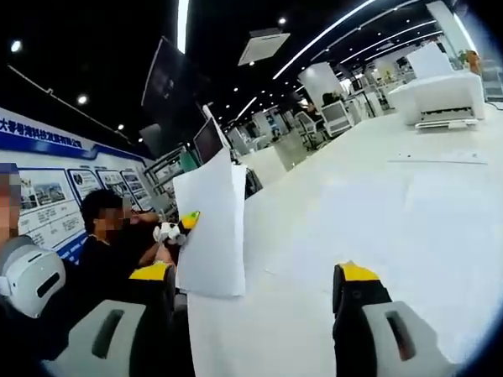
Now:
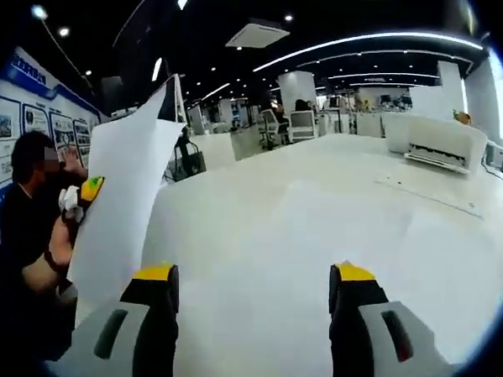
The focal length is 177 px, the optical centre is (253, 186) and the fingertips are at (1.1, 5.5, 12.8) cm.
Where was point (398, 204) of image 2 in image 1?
[408, 177]
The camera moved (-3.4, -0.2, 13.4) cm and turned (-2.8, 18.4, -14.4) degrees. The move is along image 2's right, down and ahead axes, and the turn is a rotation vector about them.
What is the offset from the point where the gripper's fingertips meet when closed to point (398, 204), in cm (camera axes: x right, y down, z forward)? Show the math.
Same point in image 1: (408, 177)
Lens distortion: too large to triangulate
Estimated depth ~ 22.4 cm
Right of the camera ~ 24.6 cm
Down from the camera ~ 3.0 cm
From the fingertips = (right, down, depth) - fingertips = (24.6, 3.0, 22.4) - (1.1, 5.5, 12.8) = (23.5, -2.5, 9.6) cm
Between the fingers? no
